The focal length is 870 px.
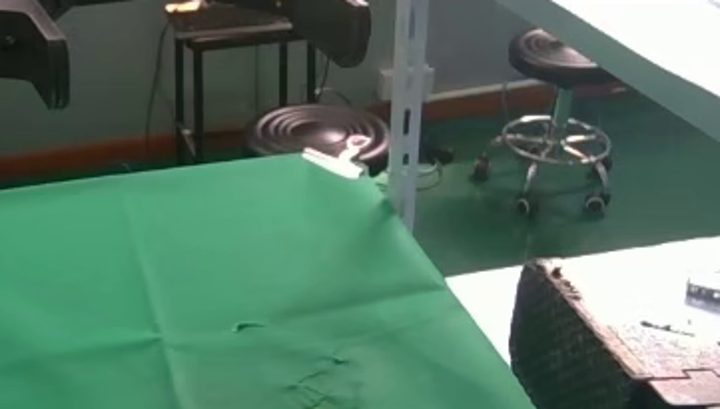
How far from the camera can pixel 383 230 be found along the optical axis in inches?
33.65

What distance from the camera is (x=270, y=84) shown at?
9.370 ft

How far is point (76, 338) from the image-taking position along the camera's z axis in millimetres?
697

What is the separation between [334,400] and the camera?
2.149 feet

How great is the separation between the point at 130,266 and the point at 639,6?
469 millimetres

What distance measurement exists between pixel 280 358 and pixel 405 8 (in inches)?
13.21

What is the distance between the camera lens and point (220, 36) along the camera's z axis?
2.328m

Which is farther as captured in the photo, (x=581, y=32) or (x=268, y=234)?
(x=268, y=234)

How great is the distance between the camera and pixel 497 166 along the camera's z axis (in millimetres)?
2834

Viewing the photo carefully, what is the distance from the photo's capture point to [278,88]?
2.835m

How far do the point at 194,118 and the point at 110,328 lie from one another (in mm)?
2086

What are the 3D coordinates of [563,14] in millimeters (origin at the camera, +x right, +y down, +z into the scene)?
(122, -117, 576)

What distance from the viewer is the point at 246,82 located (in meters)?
2.827

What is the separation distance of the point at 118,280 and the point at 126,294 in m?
0.022

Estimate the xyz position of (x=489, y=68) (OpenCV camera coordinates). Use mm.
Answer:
(424, -465, 3147)

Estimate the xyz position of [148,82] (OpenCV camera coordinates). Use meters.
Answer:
(-0.679, -0.391, 2.730)

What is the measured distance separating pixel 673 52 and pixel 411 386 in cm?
30.0

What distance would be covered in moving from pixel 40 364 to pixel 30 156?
87.09 inches

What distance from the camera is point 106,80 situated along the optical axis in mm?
2681
